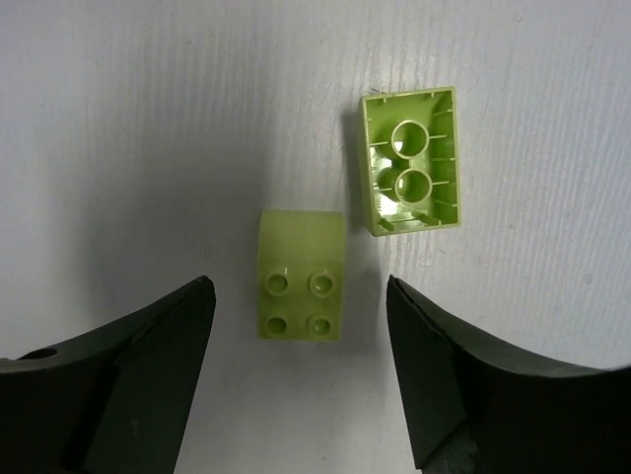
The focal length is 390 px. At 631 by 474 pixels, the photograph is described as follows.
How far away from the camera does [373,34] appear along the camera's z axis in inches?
5.63

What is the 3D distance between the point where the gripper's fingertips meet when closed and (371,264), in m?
0.033

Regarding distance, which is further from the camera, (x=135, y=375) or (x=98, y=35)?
(x=98, y=35)

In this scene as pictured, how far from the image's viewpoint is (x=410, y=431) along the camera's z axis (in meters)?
0.113

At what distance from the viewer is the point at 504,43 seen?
0.146 meters

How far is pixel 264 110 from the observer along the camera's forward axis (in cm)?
14.7

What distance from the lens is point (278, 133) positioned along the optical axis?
149mm

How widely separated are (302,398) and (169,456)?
0.256 ft

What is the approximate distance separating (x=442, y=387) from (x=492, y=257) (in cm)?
9.4

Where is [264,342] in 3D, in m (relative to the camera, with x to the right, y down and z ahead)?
(-0.022, 0.043, 0.167)

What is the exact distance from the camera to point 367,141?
0.129m

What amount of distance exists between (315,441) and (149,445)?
105 millimetres

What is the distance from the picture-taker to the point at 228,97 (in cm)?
14.6

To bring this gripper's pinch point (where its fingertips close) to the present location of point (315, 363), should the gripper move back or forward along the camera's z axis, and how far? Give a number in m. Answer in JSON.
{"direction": "forward", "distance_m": 0.021}

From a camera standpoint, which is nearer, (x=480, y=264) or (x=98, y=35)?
(x=98, y=35)

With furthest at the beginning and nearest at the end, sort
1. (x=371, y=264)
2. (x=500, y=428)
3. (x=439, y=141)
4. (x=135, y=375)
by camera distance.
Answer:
(x=371, y=264)
(x=439, y=141)
(x=135, y=375)
(x=500, y=428)

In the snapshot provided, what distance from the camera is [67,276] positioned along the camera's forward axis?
0.518 ft

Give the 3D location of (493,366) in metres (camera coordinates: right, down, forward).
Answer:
(0.031, 0.022, 0.067)

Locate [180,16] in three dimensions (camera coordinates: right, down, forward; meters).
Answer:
(-0.049, -0.083, 0.139)

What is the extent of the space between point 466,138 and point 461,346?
0.321ft

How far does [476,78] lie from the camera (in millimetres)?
148

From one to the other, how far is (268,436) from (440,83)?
16.8cm

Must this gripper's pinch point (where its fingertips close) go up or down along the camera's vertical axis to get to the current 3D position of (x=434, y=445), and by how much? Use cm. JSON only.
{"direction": "down", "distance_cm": 3.1}

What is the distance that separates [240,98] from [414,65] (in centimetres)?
6.7

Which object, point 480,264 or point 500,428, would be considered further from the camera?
point 480,264

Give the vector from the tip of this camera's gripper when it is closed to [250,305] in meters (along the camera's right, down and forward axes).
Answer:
(-0.021, 0.010, 0.014)

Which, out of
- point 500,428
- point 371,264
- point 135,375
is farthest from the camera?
point 371,264
